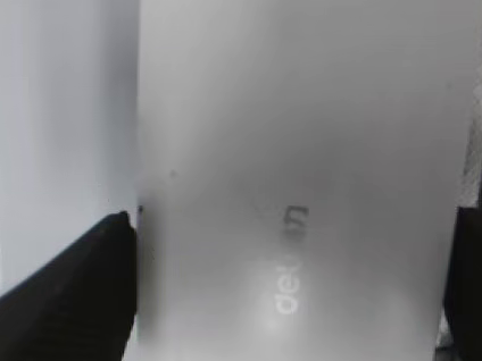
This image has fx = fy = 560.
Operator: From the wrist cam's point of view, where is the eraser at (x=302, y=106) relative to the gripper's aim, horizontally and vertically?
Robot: Right 0.3 centimeters; up 3.4 centimeters
